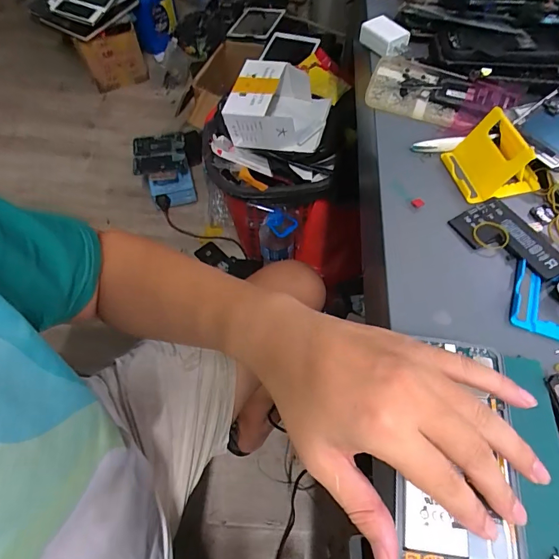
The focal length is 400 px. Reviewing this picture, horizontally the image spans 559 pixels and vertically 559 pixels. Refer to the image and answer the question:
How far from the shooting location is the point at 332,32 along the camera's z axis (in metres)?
1.235

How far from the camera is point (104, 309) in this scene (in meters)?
0.383

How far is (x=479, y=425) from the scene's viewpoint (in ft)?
0.716

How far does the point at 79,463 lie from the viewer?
0.291 meters

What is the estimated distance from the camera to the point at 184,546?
85.5cm

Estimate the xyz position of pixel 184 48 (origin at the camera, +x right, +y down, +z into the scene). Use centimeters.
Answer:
(-37.6, -92.9, 163.4)

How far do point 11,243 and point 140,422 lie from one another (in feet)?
0.940

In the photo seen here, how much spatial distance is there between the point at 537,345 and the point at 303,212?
2.319 ft

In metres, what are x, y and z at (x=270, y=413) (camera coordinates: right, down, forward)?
(-0.016, 0.278, 0.824)

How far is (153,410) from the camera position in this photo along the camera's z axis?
494mm

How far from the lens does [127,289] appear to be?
1.154ft

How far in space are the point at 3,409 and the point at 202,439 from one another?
1.092ft

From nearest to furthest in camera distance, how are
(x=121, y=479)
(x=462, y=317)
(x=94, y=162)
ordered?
(x=462, y=317) < (x=121, y=479) < (x=94, y=162)

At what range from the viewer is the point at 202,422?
531 mm

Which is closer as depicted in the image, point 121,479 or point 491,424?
point 491,424

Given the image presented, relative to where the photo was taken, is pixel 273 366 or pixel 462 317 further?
pixel 462 317

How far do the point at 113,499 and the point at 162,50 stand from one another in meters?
1.787

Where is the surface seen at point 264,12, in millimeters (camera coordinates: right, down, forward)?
(-52, -1026, 1540)

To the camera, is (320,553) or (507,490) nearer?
(507,490)

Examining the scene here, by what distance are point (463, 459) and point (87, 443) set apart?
26.1 centimetres

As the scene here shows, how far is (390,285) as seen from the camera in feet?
1.125

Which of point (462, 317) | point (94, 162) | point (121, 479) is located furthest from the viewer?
point (94, 162)

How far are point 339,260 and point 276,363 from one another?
0.778m
